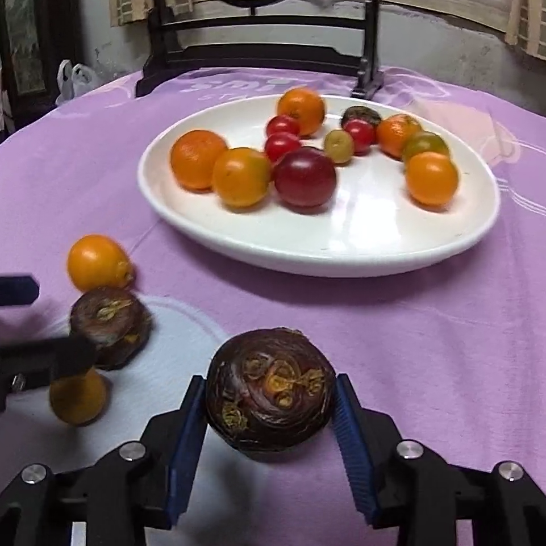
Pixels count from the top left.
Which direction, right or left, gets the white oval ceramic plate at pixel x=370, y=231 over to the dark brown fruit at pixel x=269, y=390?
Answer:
left
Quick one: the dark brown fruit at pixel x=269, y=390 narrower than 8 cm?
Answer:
yes
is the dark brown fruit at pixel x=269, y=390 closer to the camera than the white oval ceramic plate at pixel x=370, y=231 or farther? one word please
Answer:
closer
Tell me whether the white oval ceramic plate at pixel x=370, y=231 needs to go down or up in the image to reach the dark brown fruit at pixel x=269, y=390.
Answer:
down
